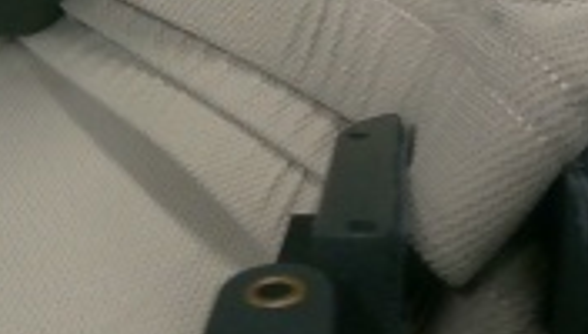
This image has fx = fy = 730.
- depth of the surface at column 95, row 5 (centimeters): 11.8
- the surface at column 365, row 195 camera depth (centimeters): 7.6
- the surface at column 31, row 31 distance to camera (centimeters): 12.5
- the surface at column 325, row 228 depth from viewpoint (centimeters): 7.1
- farthest of the surface at column 385, row 255 and the surface at column 442, row 45: surface at column 442, row 45
- camera depth of the surface at column 309, row 78 (centimeters): 10.4
- straight-line distance the surface at column 31, row 31 to the surface at column 385, row 255 (centimeters): 8.1
